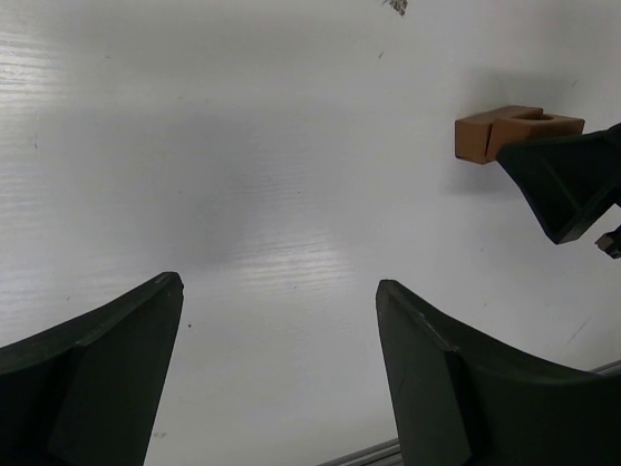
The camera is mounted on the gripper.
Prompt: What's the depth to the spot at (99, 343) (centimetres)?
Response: That's 8.7 centimetres.

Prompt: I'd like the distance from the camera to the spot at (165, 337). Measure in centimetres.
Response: It's roughly 13.2 centimetres from the lens.

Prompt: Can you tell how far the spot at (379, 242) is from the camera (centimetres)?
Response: Somewhere near 34.3 centimetres.

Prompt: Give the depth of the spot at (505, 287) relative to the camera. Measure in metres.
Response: It's about 0.434 metres away.

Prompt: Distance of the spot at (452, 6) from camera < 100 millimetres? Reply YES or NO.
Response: NO

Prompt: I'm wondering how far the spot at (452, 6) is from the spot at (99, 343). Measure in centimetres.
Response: Approximately 31.3 centimetres.

